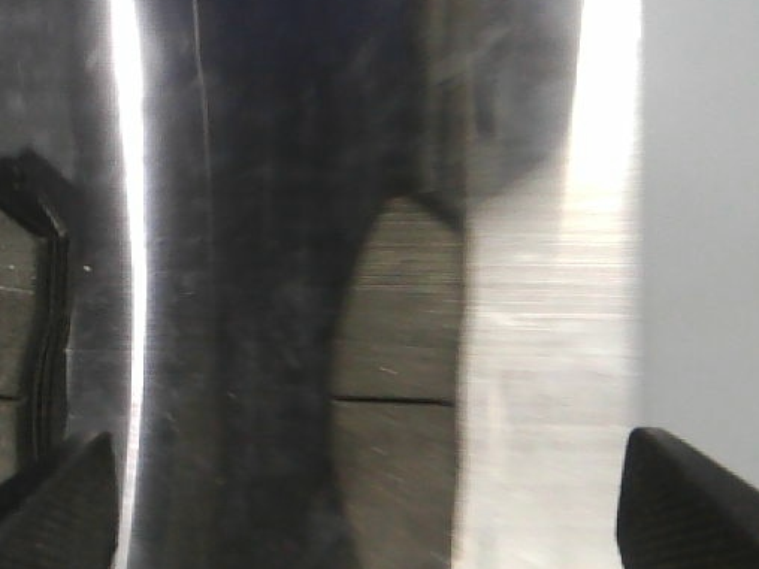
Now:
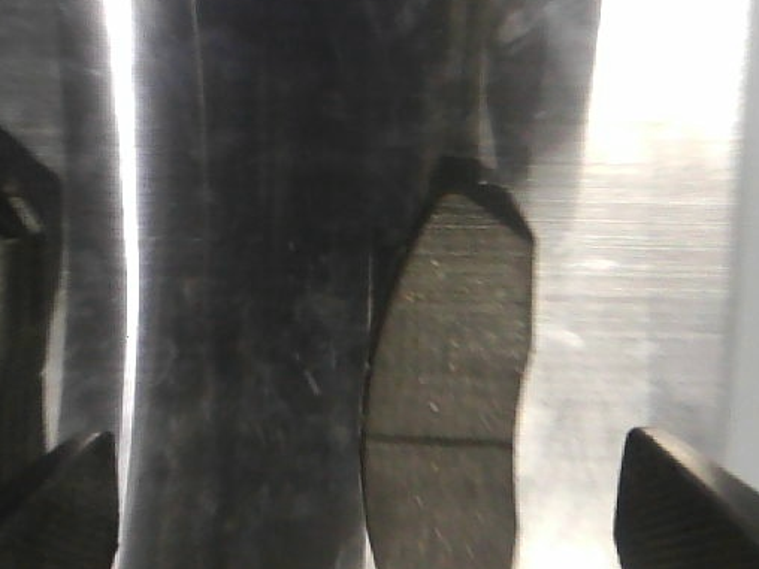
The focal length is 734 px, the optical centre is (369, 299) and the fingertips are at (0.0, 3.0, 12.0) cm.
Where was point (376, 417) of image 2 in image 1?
[340, 380]
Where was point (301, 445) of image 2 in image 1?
[281, 410]
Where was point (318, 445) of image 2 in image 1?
[296, 410]
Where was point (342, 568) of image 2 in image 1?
[318, 515]
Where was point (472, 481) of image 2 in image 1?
[422, 433]
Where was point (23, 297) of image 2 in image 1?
[51, 285]
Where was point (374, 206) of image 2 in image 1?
[337, 210]
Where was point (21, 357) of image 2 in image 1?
[50, 334]
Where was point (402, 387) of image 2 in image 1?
[361, 355]
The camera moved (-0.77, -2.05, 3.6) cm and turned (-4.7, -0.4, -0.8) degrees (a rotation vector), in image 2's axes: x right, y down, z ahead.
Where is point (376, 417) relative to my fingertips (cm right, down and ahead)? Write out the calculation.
Match in image 1: (340, 380)
Lens distortion: small
Without the rotation = (340, 380) rotated by (4.7, 0.4, 0.8) degrees = (345, 319)
Disparity in y = 319 - 417 = -98 px
Pixels from centre = 319 - 299 = 20 px
Depth = (focal length · move down - pixels from centre · move ahead) / disparity = (734 · (-2.05) - 20 · 3.6) / (-98) = (-1504.7 - 72) / (-98) = -1576.7 / (-98) = 16.1 cm
Right of the camera = (x - centre x) · depth / focal length = (376 - 369) · 16.1 / 734 = 0.2 cm
Down from the camera = (y - centre y) · depth / focal length = (417 - 299) · 16.1 / 734 = 2.6 cm
From the fingertips = (right, down, depth) - fingertips = (0.2, 2.6, 16.1) - (0.0, 3.0, 12.0) = (0.2, -0.4, 4.1) cm
Would closing now pinch that exact spot? no
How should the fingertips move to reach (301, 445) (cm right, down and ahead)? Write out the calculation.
Match in image 1: (281, 410)
Lens distortion: small
Without the rotation = (281, 410) rotated by (4.7, 0.4, 0.8) degrees = (286, 348)
Disparity in y = 348 - 445 = -97 px
Pixels from centre = 348 - 299 = 49 px
Depth = (focal length · move down - pixels from centre · move ahead) / disparity = (734 · (-2.05) - 49 · 3.6) / (-97) = (-1504.7 - 176.4) / (-97) = -1681.1 / (-97) = 17.3 cm
Right of the camera = (x - centre x) · depth / focal length = (301 - 369) · 17.3 / 734 = -1.6 cm
Down from the camera = (y - centre y) · depth / focal length = (445 - 299) · 17.3 / 734 = 3.4 cm
From the fingertips = (right, down, depth) - fingertips = (-1.6, 3.4, 17.3) - (0.0, 3.0, 12.0) = (-1.6, 0.4, 5.3) cm
Would closing now pinch that exact spot? no
